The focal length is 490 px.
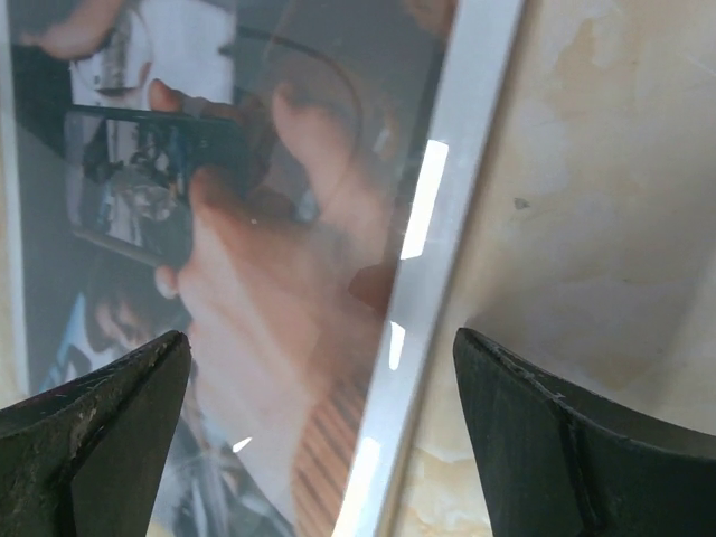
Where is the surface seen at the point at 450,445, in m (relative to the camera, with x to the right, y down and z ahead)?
(0.030, 0.059, 0.160)

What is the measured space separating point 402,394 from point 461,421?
0.02 m

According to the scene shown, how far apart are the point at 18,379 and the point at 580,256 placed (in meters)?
0.40

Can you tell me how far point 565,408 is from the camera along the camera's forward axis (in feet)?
0.29

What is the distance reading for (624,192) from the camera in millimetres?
120

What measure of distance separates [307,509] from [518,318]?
4.95 inches

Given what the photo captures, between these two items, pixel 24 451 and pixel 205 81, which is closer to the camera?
pixel 24 451

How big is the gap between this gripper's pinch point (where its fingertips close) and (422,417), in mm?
46

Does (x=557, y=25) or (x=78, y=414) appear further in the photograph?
(x=557, y=25)

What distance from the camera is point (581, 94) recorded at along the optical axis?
0.397 ft

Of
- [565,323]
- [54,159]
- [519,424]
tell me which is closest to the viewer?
[519,424]

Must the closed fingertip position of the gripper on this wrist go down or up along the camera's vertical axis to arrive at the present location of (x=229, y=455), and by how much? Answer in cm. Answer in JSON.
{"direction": "down", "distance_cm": 6.7}

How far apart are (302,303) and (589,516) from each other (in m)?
0.12

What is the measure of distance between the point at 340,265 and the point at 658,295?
9.2cm

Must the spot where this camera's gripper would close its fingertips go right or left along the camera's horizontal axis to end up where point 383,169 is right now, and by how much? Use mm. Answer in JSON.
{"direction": "right", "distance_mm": 19}

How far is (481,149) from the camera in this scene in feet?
0.44

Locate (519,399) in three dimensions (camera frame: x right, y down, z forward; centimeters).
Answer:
(3.3, 2.7, 10.1)

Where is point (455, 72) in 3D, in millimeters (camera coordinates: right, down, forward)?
(27, -54, 134)

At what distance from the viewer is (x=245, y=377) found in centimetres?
20.7

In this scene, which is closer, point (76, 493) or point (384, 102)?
point (76, 493)

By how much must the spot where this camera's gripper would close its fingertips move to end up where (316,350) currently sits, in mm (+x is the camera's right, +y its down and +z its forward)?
(-5, 9, 32)

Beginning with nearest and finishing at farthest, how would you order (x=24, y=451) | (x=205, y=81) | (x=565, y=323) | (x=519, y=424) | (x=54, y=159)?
(x=24, y=451) → (x=519, y=424) → (x=565, y=323) → (x=205, y=81) → (x=54, y=159)

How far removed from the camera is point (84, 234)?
0.847 ft

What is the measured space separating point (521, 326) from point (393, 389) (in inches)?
1.96

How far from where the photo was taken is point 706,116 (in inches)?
4.29

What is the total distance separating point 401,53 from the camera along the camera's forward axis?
0.14 m

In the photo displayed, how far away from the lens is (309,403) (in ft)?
0.62
